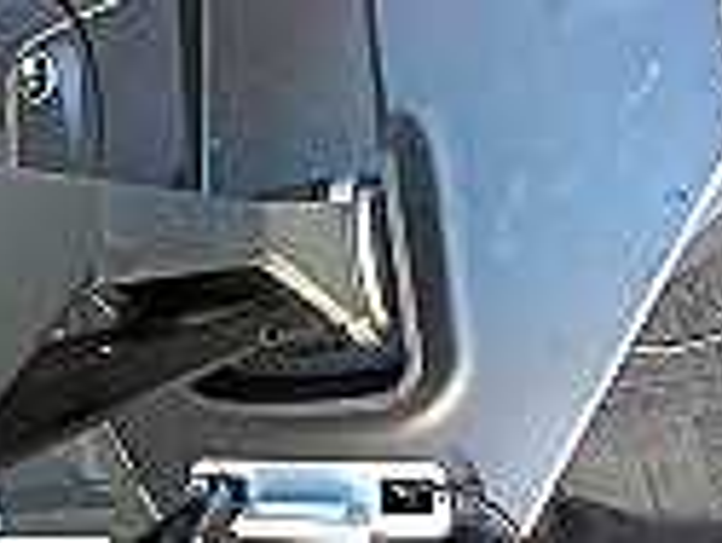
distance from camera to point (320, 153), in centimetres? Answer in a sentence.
The estimated depth of point (320, 153) from the camera is 43.7 centimetres.
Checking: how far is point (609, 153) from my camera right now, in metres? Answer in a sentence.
From the lens, point (609, 153) is about 0.357 metres away.
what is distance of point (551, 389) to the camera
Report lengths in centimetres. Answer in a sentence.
Measured from the camera, point (551, 389) is 36.1 centimetres away.
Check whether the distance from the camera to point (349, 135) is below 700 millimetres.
Yes.
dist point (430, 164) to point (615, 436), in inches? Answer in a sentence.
The distance from point (430, 164) to point (615, 436) is 18.3 inches.
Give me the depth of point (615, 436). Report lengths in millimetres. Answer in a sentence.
From the viewpoint of this photo, point (615, 436) is 654 millimetres away.
